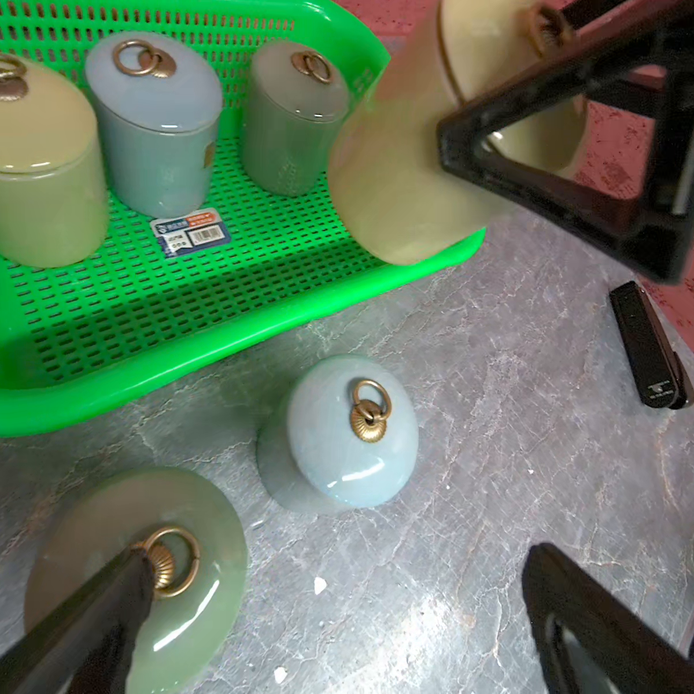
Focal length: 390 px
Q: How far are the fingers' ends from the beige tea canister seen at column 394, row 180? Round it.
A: 13 centimeters
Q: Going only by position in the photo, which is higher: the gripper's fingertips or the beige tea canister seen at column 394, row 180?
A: the beige tea canister seen at column 394, row 180
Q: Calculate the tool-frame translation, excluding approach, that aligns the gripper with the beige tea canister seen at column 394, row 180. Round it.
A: right: 2 centimeters, up: 7 centimeters
